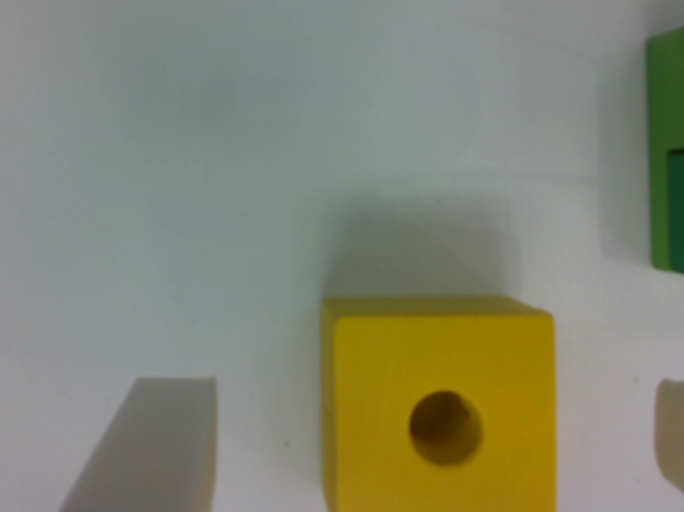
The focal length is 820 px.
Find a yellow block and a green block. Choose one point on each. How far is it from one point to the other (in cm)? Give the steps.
Yellow block: at (435, 435), depth ≈ 16.3 cm
Green block: at (661, 95), depth ≈ 17.4 cm
Offset in the image plane ≈ 8.4 cm
Depth offset = 17.4 - 16.3 = 1.1 cm
Straight-line distance = √(offset in the image plane² + depth offset²) = √(8.4² + 1.1²) = 8.5 cm
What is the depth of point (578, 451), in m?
0.178
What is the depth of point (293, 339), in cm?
17.3
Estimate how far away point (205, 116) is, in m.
0.173
